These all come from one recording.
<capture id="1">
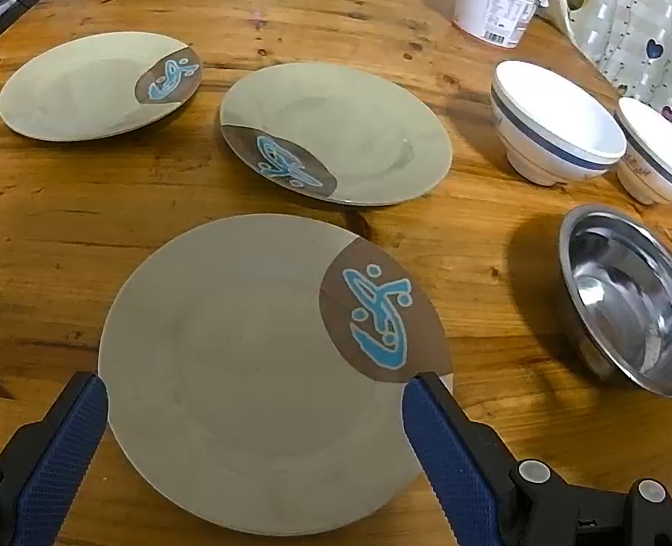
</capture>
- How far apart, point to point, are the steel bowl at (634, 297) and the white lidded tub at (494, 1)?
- 0.364 m
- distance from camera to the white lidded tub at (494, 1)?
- 0.436 m
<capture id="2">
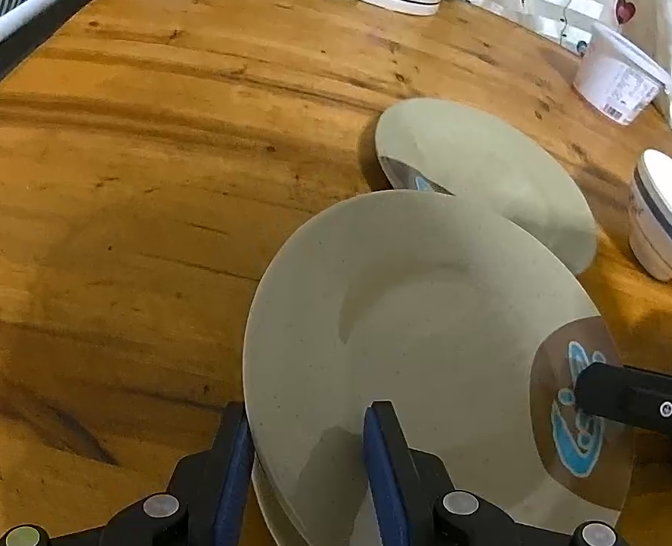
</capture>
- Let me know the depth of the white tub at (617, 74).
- 0.417 m
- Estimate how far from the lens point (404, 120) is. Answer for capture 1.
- 0.305 m
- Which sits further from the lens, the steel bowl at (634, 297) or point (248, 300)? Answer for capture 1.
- the steel bowl at (634, 297)
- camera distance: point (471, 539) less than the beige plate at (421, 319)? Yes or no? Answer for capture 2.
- yes
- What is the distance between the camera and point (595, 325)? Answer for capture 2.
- 0.176 m
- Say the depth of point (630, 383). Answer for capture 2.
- 0.133 m
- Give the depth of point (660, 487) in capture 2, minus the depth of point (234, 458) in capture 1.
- 0.025 m
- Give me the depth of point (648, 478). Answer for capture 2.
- 0.188 m
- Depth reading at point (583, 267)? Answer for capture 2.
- 0.234 m
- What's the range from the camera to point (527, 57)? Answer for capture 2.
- 0.499 m
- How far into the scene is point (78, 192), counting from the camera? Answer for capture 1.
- 0.228 m
